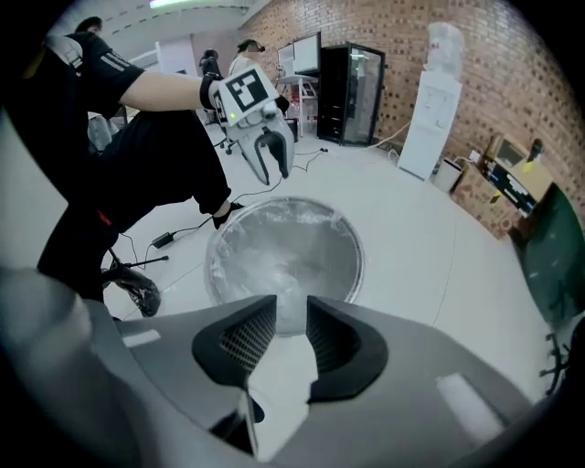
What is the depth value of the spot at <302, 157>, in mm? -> Looks like 1138 millimetres.
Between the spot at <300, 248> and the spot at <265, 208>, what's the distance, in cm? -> It comes to 11.2 centimetres.
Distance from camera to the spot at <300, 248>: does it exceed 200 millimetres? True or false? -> True.
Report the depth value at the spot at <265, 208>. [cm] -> Close to 28.9 centimetres.
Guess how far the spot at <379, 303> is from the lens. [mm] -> Looks like 392 millimetres.
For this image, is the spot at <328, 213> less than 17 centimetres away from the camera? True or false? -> False.
